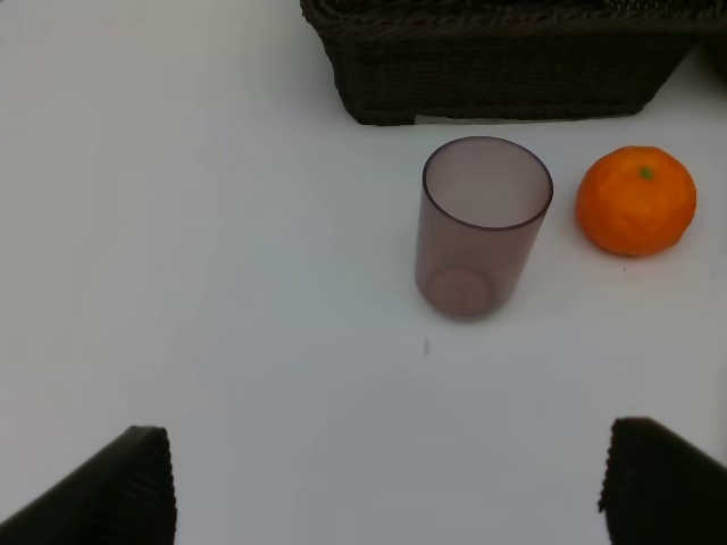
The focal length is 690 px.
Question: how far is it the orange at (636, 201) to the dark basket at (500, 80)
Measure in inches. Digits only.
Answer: 5.2

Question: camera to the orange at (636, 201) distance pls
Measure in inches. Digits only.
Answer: 17.0

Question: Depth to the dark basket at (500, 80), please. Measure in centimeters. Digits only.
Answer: 49.0

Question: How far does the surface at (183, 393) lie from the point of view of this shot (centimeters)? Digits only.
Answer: 40.4

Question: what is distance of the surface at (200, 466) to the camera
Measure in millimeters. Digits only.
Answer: 379

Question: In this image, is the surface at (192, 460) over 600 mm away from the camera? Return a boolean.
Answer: false

